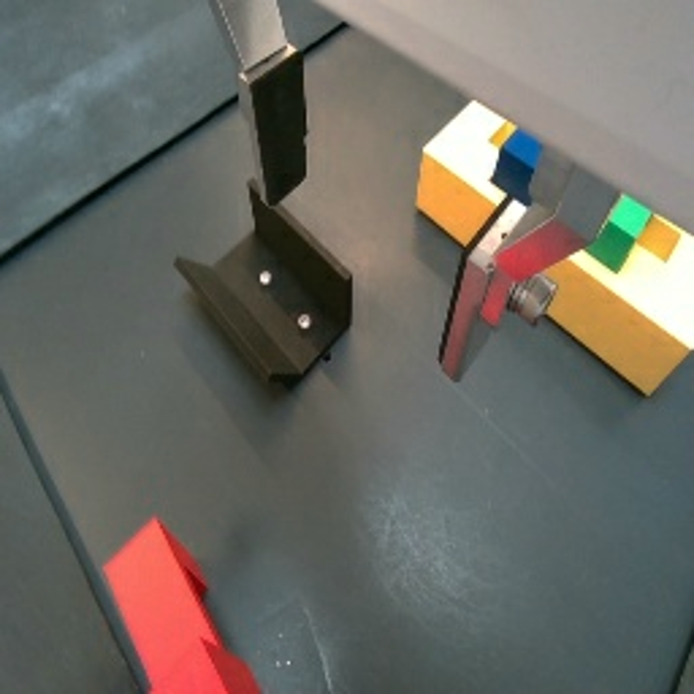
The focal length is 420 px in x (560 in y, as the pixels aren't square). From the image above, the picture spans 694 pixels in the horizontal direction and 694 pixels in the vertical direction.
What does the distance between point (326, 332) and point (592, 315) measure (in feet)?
0.688

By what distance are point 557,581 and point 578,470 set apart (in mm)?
65

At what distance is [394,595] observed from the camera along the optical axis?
0.274 meters

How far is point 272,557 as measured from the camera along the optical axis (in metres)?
0.285

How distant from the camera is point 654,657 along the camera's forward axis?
25.6cm

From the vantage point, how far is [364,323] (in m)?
0.364

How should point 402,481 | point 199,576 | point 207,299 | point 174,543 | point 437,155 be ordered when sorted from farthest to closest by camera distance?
point 437,155, point 207,299, point 402,481, point 199,576, point 174,543

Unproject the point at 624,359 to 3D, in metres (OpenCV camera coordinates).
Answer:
(0.221, 0.007, 0.324)

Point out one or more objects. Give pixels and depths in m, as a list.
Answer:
- yellow board (459,177): 0.362 m
- dark fixture (272,299): 0.367 m

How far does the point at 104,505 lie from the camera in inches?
11.84

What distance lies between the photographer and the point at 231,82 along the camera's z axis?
0.490 m

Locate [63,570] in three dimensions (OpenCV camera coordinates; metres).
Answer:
(-0.175, 0.107, 0.265)

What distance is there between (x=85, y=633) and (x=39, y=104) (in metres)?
0.368

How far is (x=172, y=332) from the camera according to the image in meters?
0.363

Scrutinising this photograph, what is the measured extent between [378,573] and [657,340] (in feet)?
0.763

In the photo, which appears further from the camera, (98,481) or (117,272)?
(117,272)

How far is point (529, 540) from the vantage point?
28.6 centimetres

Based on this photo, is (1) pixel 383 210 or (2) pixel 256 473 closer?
(2) pixel 256 473
